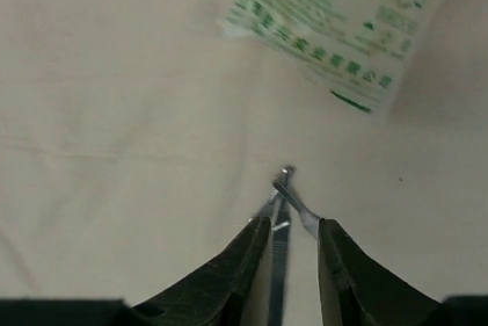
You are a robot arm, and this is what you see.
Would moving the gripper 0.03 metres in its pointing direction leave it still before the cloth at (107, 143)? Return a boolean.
True
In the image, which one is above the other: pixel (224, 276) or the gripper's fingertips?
The gripper's fingertips
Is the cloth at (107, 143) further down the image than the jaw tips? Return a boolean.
False
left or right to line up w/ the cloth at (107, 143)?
Left
